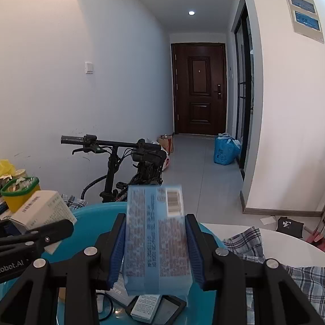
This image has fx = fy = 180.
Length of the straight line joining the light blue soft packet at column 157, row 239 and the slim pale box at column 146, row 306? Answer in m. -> 0.163 m
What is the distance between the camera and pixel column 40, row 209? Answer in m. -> 0.127 m
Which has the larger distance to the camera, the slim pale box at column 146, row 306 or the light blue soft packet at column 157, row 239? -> the slim pale box
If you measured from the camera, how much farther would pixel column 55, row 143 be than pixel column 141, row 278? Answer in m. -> 0.817 m
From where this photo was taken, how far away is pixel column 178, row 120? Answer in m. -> 4.056 m
